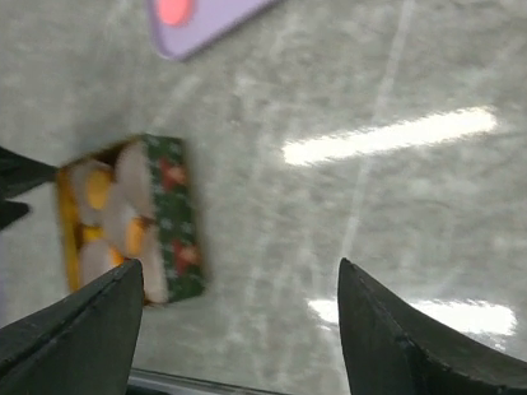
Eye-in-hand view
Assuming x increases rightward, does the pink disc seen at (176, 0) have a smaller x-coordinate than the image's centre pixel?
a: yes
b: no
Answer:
a
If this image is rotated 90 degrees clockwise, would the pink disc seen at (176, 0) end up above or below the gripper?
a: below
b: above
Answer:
b
